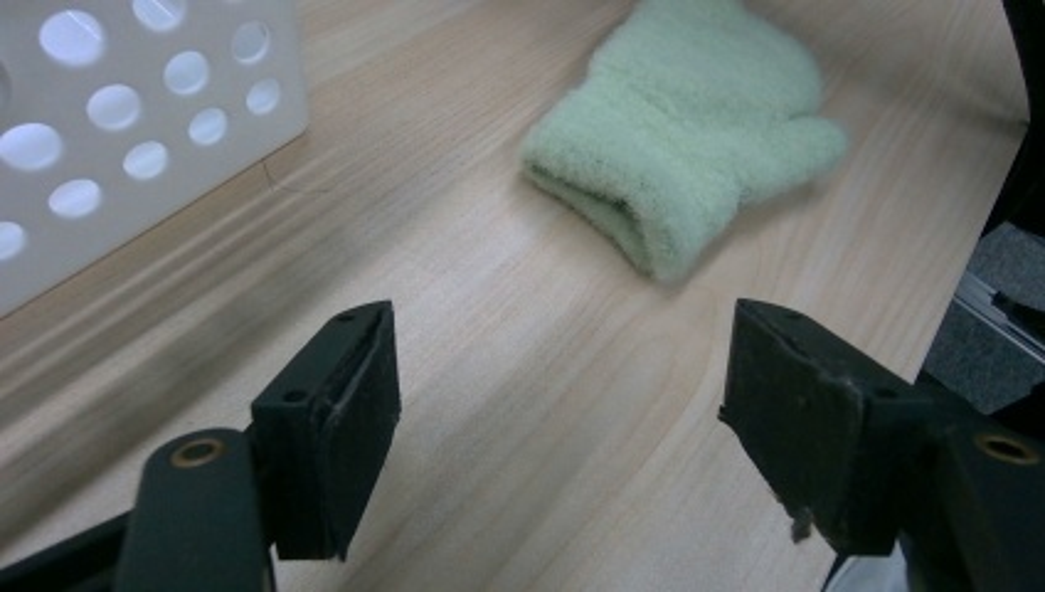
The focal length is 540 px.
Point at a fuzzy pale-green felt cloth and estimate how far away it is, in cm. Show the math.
Pixel: (686, 134)
Endpoints: (597, 54), (765, 196)
Apparent span = sqrt((765 - 597)**2 + (196 - 54)**2) = 220 px
Real span ~ 7.0 cm
Distance from the camera = focal length * real span / apparent span = 540 * 7.0 / 220 = 17.2 cm
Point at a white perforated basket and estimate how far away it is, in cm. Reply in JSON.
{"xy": [154, 85], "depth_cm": 10.3}
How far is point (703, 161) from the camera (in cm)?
15.6
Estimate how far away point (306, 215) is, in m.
0.141
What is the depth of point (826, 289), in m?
0.166
